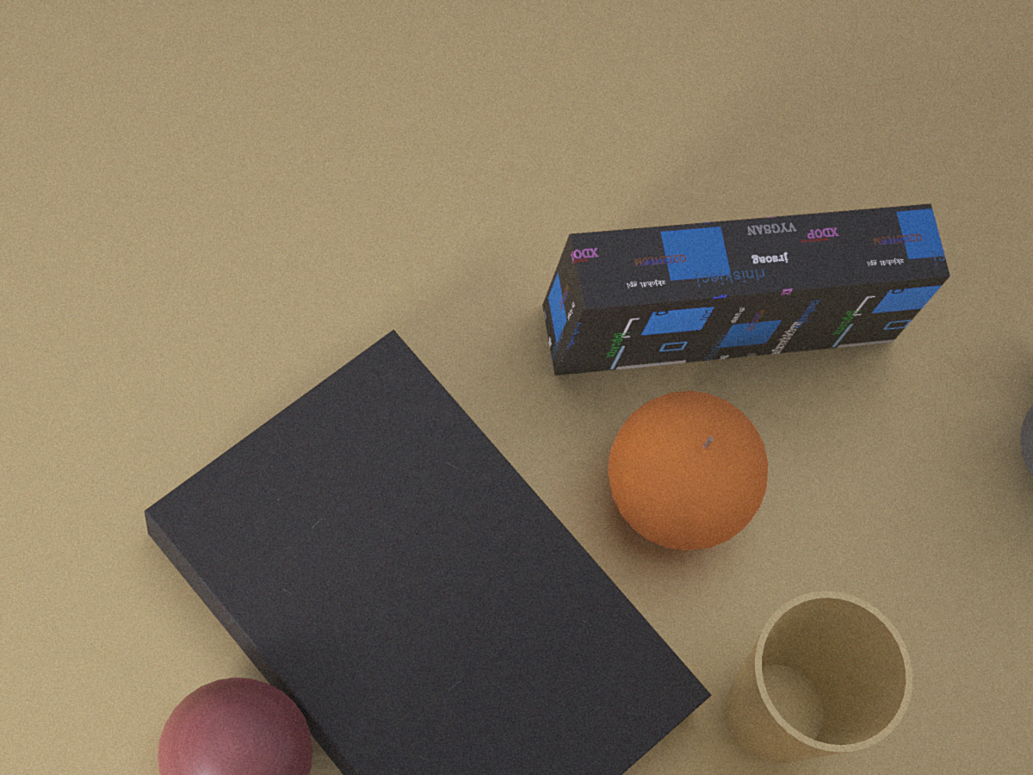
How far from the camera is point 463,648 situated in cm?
80.9

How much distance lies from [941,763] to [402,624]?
0.270m

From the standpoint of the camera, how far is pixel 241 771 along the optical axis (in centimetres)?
75.0

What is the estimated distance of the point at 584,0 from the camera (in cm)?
98.9

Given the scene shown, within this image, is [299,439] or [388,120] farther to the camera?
[388,120]

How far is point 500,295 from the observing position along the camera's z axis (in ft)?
3.008

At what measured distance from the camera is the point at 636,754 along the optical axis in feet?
2.634

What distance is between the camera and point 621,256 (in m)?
0.840

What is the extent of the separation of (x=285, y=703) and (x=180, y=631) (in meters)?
0.083

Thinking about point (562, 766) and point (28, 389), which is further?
point (28, 389)

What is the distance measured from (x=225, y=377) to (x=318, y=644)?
0.503 ft

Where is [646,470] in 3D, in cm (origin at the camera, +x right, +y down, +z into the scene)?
(6.0, 3.8, 82.9)

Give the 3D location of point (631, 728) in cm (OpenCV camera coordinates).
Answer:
(5.2, 15.3, 80.7)

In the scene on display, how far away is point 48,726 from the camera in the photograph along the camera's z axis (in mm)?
808

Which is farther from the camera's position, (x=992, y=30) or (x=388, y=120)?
(x=992, y=30)

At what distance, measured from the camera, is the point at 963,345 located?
0.944m

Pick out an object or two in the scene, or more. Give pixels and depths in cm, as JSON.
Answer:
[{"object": "box", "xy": [740, 288], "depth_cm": 84.3}]

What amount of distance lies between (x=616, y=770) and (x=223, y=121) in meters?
0.388
